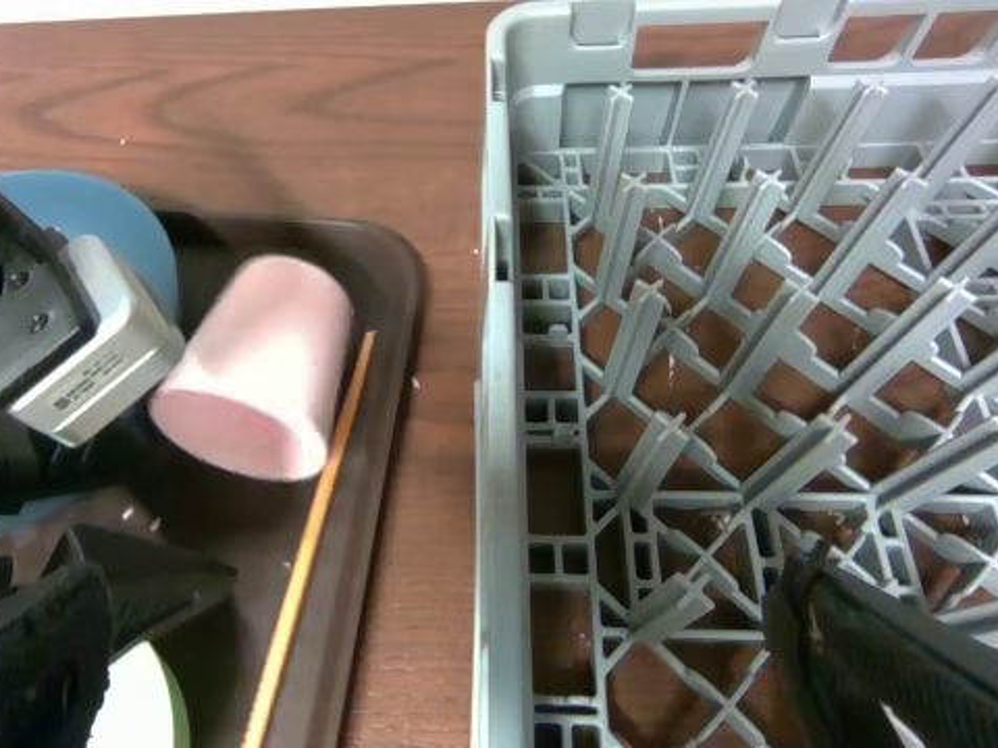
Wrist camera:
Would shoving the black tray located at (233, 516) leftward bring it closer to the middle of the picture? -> no
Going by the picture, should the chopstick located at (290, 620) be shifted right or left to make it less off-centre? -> right
